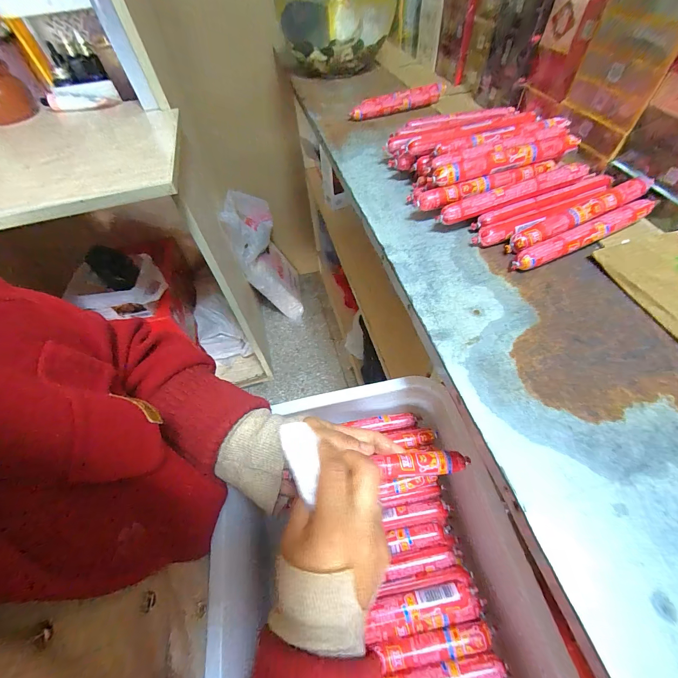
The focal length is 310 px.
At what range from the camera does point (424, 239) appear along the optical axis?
1.089 feet

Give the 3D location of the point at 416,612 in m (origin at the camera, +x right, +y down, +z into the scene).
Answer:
(0.066, 0.234, 0.265)

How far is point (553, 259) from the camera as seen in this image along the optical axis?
29.8 centimetres

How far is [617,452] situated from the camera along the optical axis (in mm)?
198

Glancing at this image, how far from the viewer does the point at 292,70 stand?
0.723 m

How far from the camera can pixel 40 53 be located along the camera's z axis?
0.638 meters

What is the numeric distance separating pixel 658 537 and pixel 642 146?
1.257ft

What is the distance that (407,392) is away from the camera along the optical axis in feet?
1.175

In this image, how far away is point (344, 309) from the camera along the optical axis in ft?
4.344

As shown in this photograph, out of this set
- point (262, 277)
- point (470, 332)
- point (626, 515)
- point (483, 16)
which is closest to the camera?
point (626, 515)

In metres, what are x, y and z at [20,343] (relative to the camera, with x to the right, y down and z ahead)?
(-0.185, 0.003, 0.181)

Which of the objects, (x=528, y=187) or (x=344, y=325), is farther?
(x=344, y=325)

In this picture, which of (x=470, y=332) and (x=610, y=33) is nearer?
(x=470, y=332)

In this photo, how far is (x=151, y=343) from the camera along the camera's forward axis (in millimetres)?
327

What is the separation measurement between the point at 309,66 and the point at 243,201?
0.432 metres

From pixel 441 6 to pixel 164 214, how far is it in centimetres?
91.4

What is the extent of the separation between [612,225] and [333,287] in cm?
108.9

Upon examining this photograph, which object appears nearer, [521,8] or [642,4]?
[642,4]

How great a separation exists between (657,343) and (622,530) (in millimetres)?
153

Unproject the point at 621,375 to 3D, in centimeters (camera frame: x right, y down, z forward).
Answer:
(20.8, 2.7, 22.9)

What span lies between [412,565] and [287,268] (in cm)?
112.5

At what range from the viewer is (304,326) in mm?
1306

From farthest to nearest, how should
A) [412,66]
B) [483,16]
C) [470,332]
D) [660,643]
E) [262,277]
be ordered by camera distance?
[262,277]
[412,66]
[483,16]
[470,332]
[660,643]
